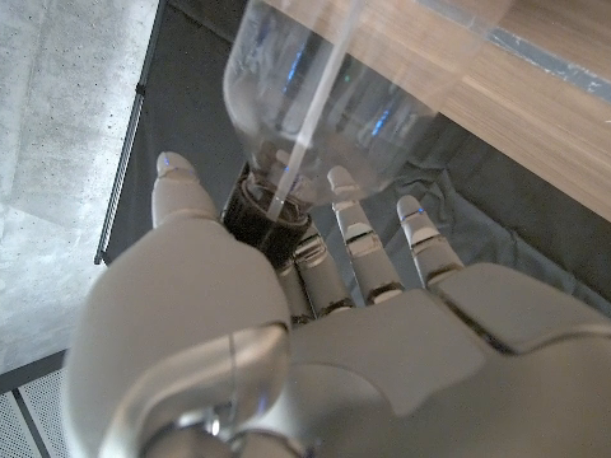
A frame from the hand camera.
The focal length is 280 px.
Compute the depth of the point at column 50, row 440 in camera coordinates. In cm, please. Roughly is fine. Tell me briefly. About 107cm.
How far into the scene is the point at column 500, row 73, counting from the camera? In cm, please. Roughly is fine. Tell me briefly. 22cm.
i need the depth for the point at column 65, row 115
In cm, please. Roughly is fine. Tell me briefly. About 77cm from the camera.
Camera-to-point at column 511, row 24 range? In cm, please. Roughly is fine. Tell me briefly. 16cm or so.
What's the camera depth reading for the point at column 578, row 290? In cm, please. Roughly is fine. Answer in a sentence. Its depth is about 38cm.
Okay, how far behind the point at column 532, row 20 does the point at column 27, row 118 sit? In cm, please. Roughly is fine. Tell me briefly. Roughly 57cm.
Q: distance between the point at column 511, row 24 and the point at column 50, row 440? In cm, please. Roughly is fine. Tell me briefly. Straight line: 168cm.
